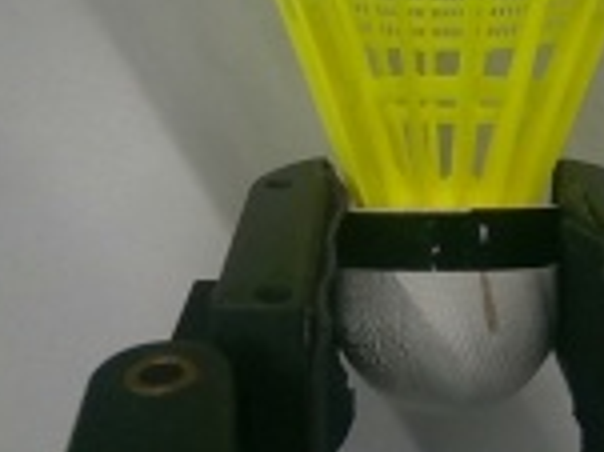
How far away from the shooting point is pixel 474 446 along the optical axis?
0.409 ft

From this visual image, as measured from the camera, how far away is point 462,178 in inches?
3.05

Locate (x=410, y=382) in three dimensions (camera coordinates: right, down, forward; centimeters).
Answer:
(1.0, 1.4, 8.0)

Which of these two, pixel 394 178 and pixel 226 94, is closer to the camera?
pixel 394 178

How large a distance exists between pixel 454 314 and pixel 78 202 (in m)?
0.08

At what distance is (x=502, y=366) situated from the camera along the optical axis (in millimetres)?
78

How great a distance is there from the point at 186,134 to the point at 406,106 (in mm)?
71

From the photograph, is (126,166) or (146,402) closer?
(146,402)

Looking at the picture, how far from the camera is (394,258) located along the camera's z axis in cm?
7.7

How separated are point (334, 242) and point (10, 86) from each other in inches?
3.51

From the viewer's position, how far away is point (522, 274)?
0.254ft

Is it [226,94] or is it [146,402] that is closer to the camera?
[146,402]

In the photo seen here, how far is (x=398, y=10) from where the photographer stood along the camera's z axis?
75 mm

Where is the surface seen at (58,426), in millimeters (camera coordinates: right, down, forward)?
(-36, 29, 134)

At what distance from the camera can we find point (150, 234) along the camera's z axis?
13.9cm

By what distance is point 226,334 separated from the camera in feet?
0.23

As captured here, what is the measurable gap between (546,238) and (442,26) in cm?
2.2

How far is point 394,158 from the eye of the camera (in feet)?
0.26

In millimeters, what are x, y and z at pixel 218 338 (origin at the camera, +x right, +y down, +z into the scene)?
(-6, 9, 69)
